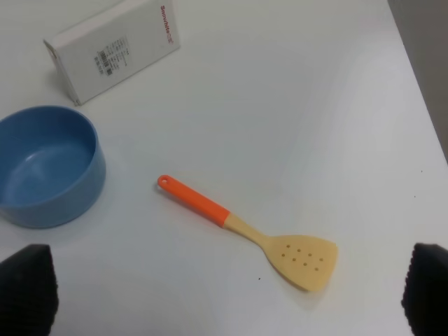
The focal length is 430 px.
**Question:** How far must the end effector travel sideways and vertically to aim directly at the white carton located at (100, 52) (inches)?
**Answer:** left: 5.0 inches; up: 0.4 inches

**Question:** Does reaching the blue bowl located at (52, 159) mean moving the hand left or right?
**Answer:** left

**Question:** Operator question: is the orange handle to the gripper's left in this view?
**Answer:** yes

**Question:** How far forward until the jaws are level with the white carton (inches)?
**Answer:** 15.2 inches

